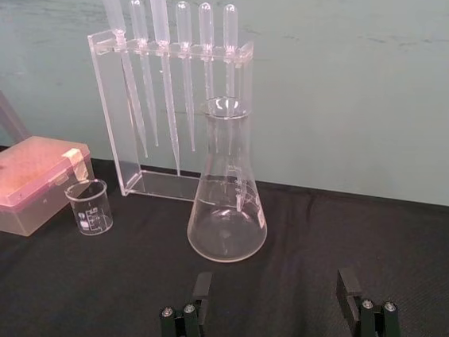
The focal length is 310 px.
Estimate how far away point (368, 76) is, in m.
0.583
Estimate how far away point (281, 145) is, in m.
0.690
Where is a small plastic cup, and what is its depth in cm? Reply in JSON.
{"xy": [87, 195], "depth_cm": 34.0}
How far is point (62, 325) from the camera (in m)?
0.254
